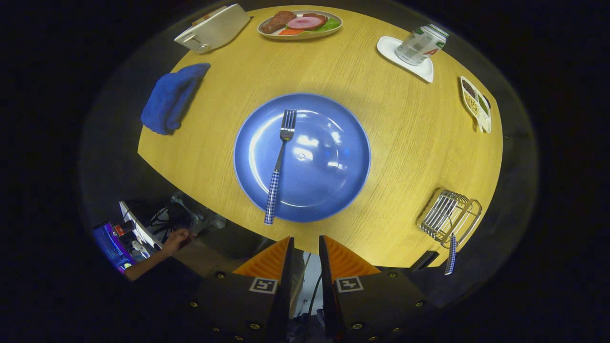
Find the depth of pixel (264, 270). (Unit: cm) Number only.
8.3
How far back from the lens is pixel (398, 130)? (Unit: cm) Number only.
22.3
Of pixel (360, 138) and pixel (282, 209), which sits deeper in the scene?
pixel (282, 209)
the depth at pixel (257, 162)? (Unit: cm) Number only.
23.9
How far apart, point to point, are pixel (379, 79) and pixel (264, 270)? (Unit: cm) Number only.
33.8
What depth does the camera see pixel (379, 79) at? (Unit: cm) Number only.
20.6
